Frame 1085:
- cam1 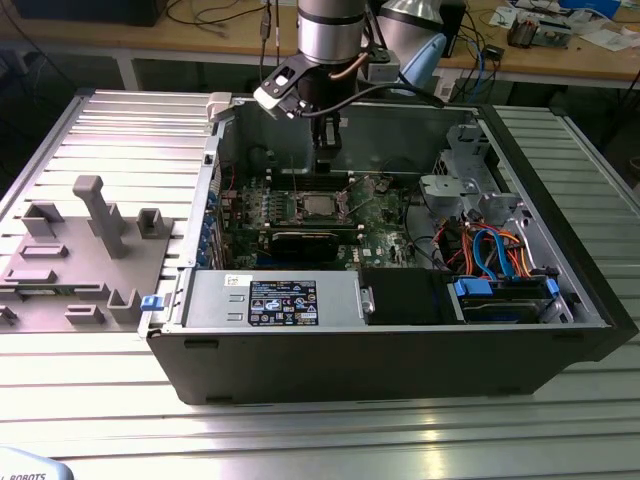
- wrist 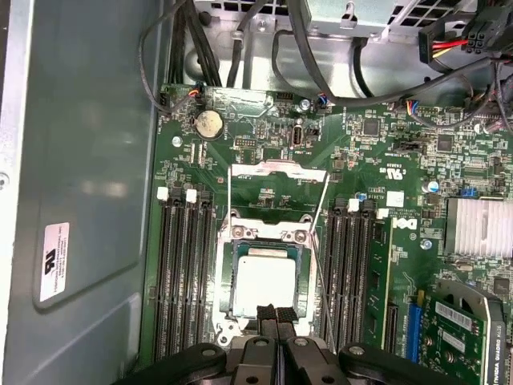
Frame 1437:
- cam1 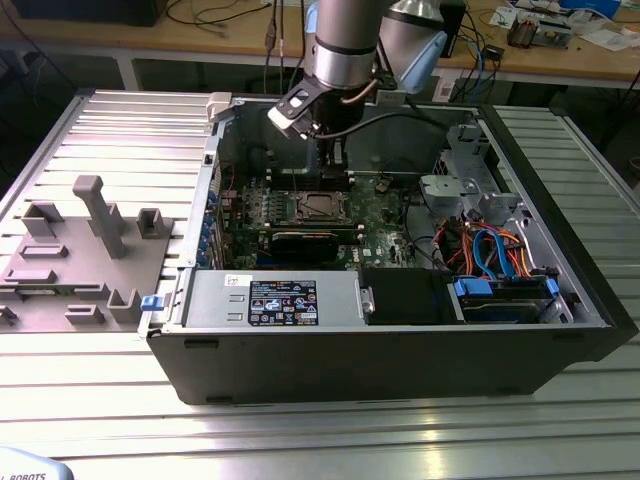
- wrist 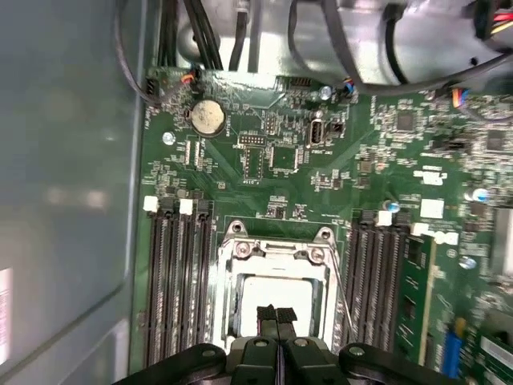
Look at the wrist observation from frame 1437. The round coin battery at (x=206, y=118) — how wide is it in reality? roughly 22 mm
